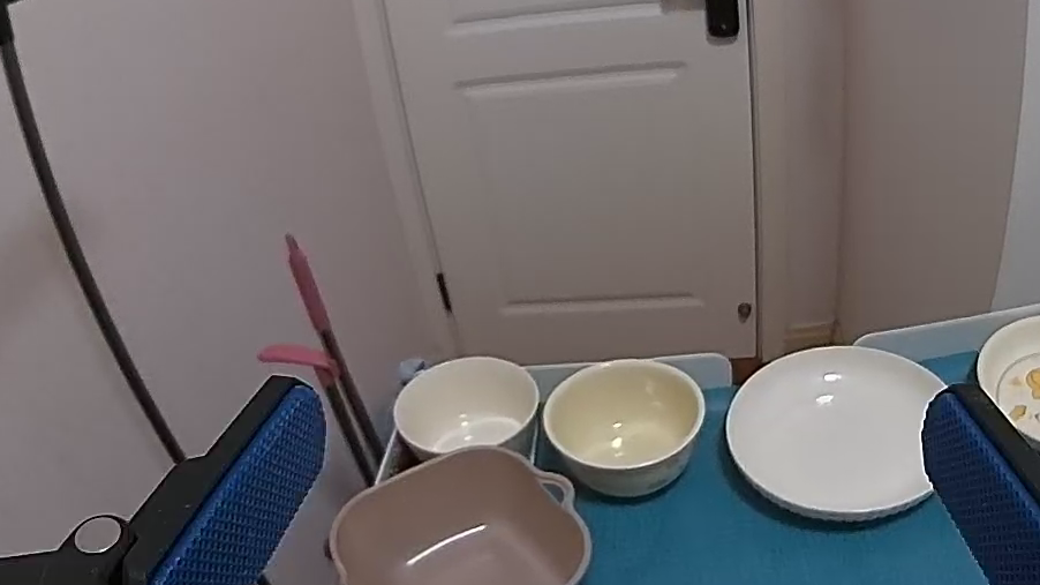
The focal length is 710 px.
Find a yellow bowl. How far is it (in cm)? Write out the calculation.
Location: (625, 424)
Endpoints: (542, 429), (700, 429)
Apparent span = 700 - 542 = 158 px
Real span ~ 12.5 cm
Depth = focal length * real span / apparent span = 710 * 12.5 / 158 = 56.2 cm
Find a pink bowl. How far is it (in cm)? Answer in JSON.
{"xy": [460, 554], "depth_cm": 47.7}
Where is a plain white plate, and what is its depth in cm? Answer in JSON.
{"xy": [835, 433], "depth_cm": 55.6}
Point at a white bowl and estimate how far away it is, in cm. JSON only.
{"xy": [466, 407], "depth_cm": 58.9}
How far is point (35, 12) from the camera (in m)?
0.549
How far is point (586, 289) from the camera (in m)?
1.627
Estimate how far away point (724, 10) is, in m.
1.319
